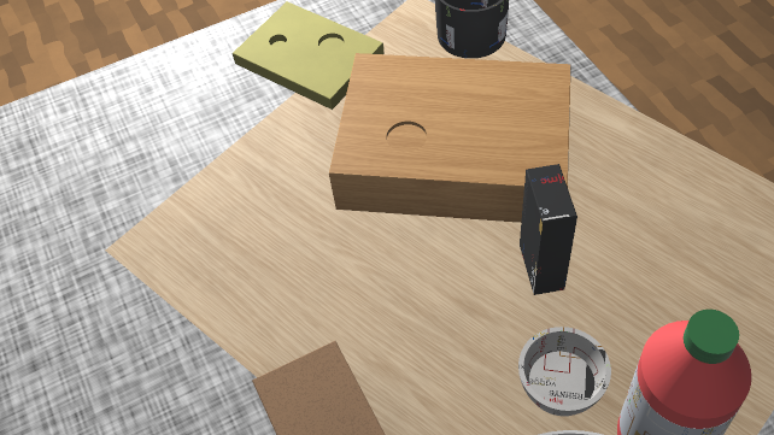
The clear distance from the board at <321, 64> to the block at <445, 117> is 1.0 centimetres.
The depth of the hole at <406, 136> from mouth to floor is 0.5 centimetres.
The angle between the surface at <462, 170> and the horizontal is 0°.
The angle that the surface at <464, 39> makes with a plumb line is 2°.
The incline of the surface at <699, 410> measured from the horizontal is 56°.
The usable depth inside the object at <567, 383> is 2.3 centimetres.
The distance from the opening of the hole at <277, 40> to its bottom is 0.9 centimetres.
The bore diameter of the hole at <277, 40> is 1.8 centimetres.
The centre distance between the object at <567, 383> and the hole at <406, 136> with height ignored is 24.2 centimetres.
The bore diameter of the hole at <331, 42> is 2.6 centimetres.
